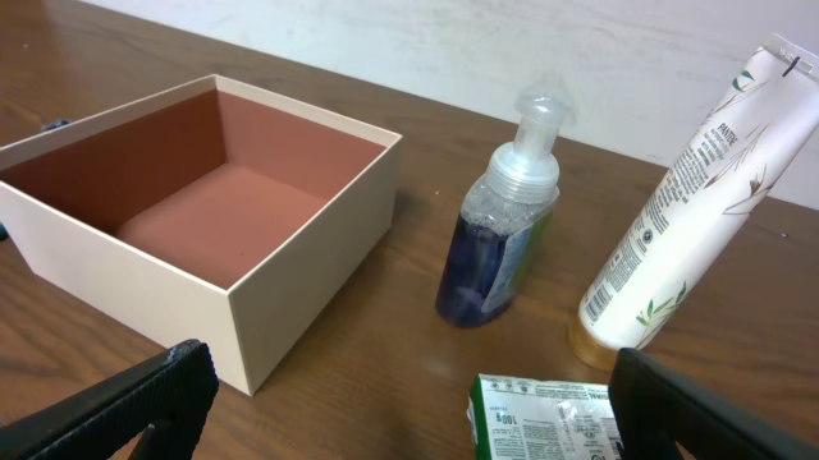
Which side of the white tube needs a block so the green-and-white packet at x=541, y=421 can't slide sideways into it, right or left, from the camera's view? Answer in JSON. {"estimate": "left"}
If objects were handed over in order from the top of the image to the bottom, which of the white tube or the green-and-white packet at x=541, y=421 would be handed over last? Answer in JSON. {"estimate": "the green-and-white packet"}
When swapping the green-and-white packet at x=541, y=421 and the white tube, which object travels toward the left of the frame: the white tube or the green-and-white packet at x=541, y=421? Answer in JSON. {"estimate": "the white tube"}
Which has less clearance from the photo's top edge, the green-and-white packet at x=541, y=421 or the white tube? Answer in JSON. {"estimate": "the white tube"}
